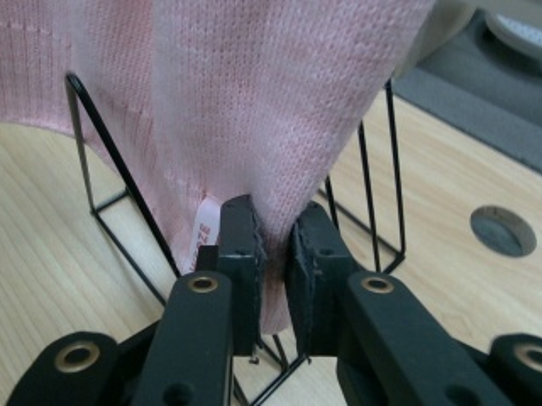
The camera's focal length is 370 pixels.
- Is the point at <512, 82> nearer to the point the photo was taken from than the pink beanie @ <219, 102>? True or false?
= false
